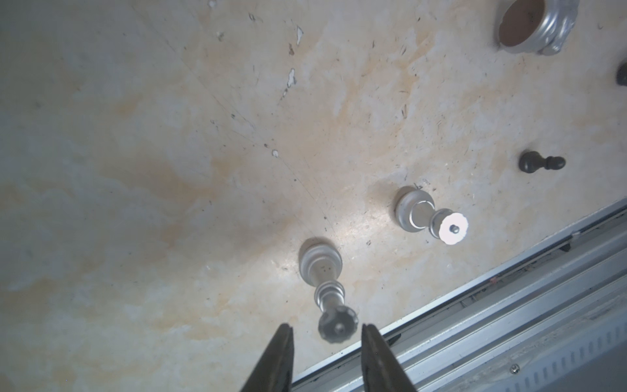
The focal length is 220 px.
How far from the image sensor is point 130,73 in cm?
11.8

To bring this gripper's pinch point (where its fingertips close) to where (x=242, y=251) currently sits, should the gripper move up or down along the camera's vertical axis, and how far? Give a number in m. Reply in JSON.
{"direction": "up", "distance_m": 0.020}

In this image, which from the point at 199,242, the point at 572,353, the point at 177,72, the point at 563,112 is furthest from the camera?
the point at 572,353

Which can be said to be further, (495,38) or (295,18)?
(495,38)

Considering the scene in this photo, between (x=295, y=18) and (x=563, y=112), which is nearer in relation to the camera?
(x=295, y=18)

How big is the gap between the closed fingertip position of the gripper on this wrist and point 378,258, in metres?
0.09

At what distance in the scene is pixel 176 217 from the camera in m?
0.14

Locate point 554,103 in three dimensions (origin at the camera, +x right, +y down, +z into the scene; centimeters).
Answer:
(17.5, -7.0, 16.2)

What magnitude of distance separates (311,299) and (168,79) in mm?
160

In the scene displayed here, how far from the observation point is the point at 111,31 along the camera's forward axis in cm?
11.3

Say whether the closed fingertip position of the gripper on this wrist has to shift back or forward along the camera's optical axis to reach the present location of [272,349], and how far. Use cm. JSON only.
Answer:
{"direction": "back", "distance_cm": 1.9}

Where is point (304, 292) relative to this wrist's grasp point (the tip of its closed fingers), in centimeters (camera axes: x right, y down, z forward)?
(-1.0, 1.2, 6.9)

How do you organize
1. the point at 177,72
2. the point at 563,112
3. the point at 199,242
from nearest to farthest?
1. the point at 177,72
2. the point at 199,242
3. the point at 563,112

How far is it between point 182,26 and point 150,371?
0.696ft

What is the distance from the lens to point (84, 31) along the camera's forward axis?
0.366ft

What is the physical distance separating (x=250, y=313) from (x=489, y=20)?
0.25 meters

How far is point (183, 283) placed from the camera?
148 mm

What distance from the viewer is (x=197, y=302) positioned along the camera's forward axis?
0.15 metres

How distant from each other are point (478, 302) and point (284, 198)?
0.19 meters

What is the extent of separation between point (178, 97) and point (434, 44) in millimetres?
159

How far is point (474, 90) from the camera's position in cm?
15.0

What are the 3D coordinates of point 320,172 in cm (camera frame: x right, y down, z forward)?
(0.1, -1.9, 14.6)

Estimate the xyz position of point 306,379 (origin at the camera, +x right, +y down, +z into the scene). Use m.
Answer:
(-0.010, 0.137, 0.183)

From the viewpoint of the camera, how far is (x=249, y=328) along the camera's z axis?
0.535ft

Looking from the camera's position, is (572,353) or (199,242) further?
(572,353)

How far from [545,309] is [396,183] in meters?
0.20

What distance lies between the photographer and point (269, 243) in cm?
15.1
